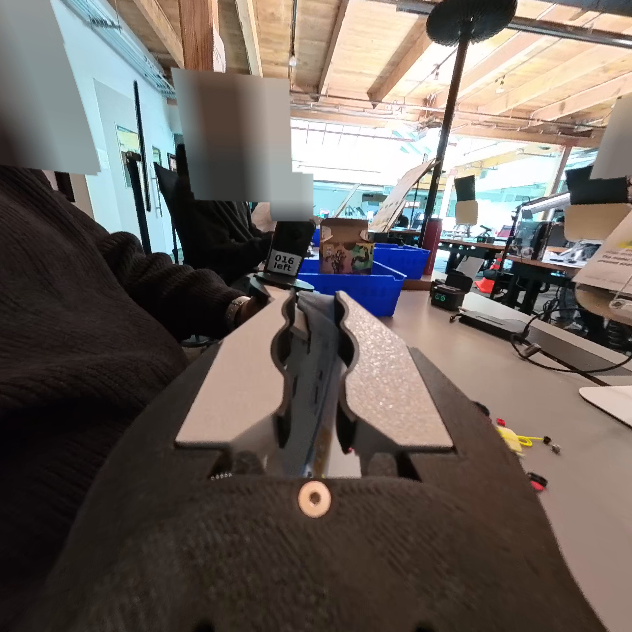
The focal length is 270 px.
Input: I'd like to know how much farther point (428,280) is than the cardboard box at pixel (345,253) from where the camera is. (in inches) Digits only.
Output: 10.6
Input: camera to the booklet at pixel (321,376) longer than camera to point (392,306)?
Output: no
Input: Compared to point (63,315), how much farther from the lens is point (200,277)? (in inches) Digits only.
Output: 6.8
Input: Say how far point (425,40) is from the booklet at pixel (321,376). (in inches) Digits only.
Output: 212.2
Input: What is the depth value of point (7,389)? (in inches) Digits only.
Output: 5.7
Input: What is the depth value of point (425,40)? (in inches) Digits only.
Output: 143.6
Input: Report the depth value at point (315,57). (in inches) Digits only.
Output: 172.2
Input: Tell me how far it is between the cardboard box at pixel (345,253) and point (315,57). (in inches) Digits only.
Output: 217.2
